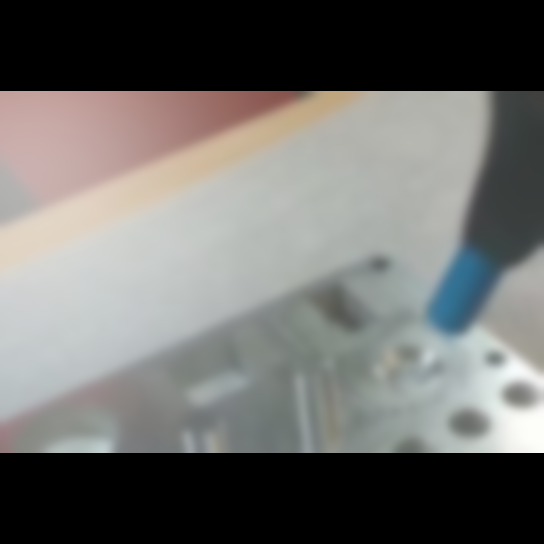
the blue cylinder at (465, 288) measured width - 1.4 cm
